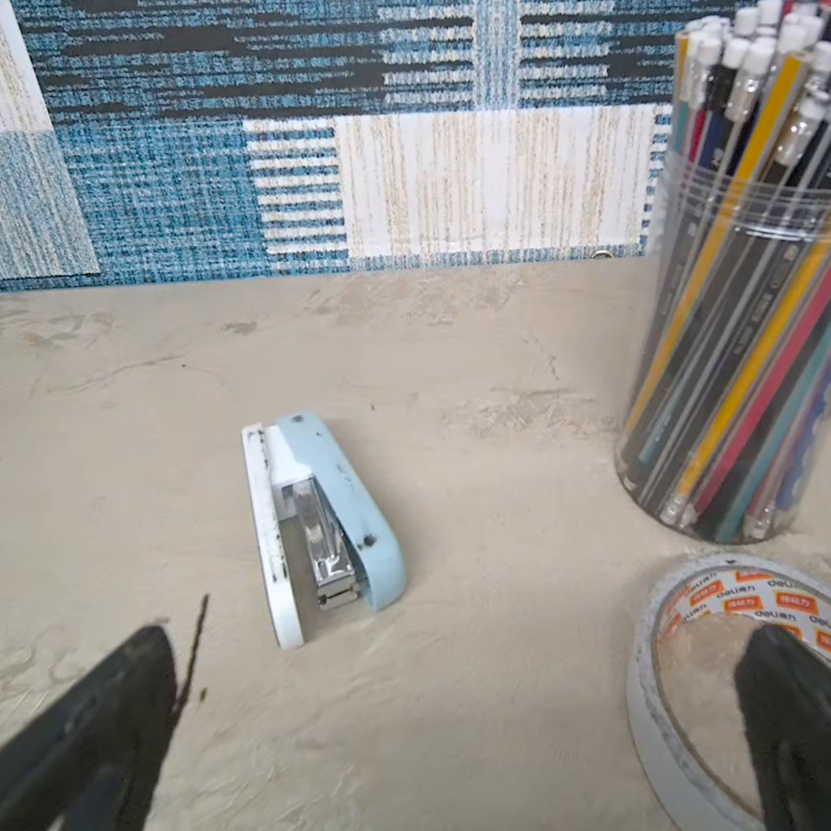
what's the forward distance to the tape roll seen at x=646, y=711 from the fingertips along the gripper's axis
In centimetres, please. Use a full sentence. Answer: The approach-axis offset between the TCP and the tape roll seen at x=646, y=711 is 5.2 centimeters.
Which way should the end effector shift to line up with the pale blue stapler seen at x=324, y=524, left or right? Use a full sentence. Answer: Relative to the end effector, the pale blue stapler seen at x=324, y=524 falls on the left.
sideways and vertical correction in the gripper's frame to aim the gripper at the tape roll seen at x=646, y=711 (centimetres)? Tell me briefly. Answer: You'd move 5.7 centimeters to the right and 9.2 centimeters down.
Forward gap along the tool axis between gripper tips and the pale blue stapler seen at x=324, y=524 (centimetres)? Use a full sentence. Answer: The gripper's remaining advance to be level with the pale blue stapler seen at x=324, y=524 is 11.9 centimeters.
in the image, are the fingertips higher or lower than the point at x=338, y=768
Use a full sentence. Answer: In the image, the fingertips appear higher than the point at x=338, y=768.
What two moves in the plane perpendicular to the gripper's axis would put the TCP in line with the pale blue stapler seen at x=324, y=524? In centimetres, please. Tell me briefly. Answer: Move 5.8 centimeters to the left and 8.4 centimeters down.
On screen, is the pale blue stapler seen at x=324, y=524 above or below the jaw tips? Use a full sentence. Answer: The pale blue stapler seen at x=324, y=524 appears above the jaw tips in the photo.
